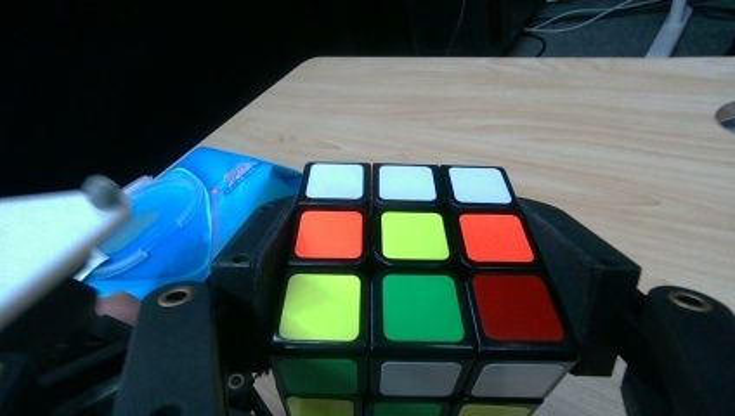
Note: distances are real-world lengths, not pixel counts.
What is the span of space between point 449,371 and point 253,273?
0.04 metres

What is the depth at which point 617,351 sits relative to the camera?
2.77 inches

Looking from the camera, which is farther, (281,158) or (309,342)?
(281,158)

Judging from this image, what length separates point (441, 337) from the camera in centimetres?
7.4

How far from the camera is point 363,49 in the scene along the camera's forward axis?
3.801 feet

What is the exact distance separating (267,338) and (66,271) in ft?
0.13

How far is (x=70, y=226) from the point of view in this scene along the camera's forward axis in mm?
75

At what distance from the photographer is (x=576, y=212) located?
0.25 meters

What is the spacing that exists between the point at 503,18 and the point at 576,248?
163.3 centimetres

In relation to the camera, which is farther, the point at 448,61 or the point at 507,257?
the point at 448,61

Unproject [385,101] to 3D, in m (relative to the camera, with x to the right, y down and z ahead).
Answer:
(0.022, -0.125, 0.442)

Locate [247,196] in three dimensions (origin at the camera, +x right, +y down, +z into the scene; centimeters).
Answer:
(-9.0, -0.8, 28.3)

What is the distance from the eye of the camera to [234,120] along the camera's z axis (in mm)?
539

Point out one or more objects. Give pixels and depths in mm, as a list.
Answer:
- multicoloured puzzle cube [408,260]: 87 mm

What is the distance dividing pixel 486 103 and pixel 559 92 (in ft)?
0.22

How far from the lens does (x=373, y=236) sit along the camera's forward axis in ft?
0.30

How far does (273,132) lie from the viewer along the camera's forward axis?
473 mm

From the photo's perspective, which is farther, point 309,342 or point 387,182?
point 387,182
